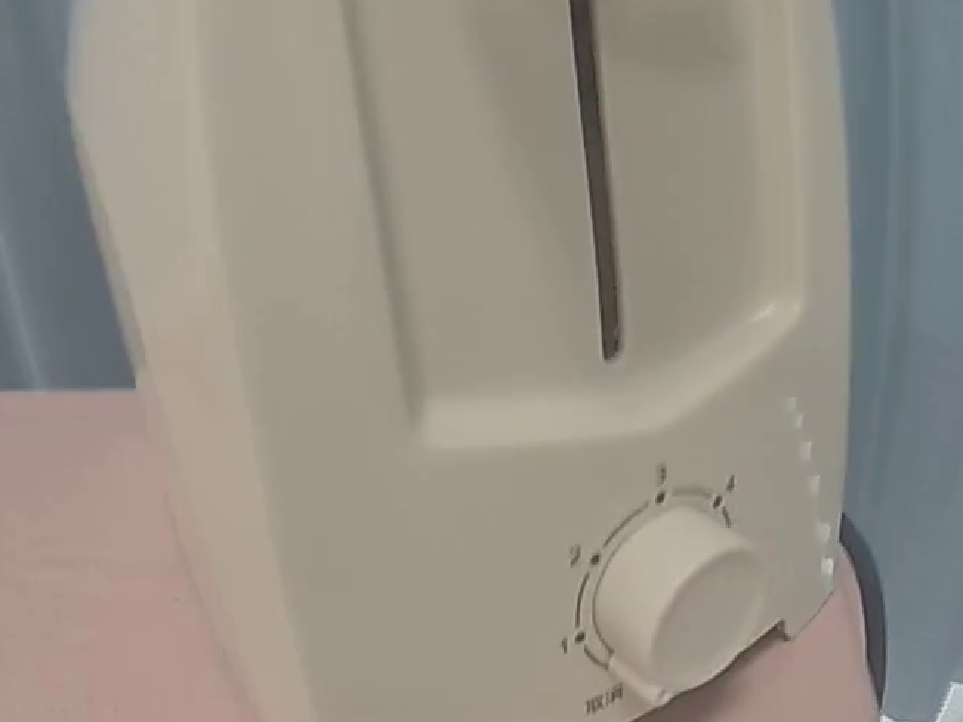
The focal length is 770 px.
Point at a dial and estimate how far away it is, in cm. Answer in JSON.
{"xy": [678, 601], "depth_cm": 11.4}
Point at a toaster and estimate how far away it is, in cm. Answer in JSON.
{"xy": [460, 96], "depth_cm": 9.3}
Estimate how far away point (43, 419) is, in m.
0.347
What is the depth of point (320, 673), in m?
0.107
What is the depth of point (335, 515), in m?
0.101
